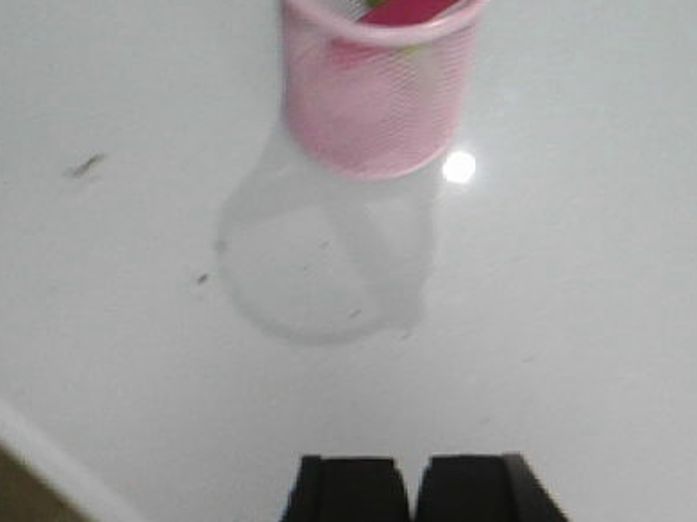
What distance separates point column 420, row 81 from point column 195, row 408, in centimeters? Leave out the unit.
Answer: 15.3
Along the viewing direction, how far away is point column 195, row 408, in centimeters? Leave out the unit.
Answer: 34.5
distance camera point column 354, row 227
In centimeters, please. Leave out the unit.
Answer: 38.2
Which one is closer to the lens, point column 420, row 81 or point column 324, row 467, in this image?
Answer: point column 324, row 467
